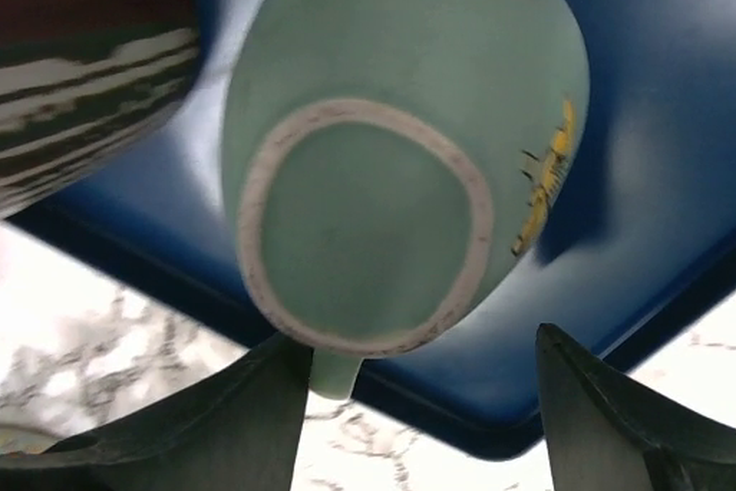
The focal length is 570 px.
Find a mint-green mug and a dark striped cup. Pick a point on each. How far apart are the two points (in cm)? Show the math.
Mint-green mug: pixel (415, 76), depth ≈ 8.9 cm
Dark striped cup: pixel (83, 46), depth ≈ 9.7 cm
Difference in the image plane ≈ 5.9 cm
Depth difference = 9.7 - 8.9 = 0.8 cm
Total distance = sqrt(difference in the image plane^2 + depth difference^2) = sqrt(5.9^2 + 0.8^2) = 6.0 cm
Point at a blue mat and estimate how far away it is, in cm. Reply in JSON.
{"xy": [728, 91], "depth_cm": 13.2}
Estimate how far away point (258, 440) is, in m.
0.11
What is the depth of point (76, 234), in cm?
16.3
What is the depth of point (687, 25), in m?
0.12
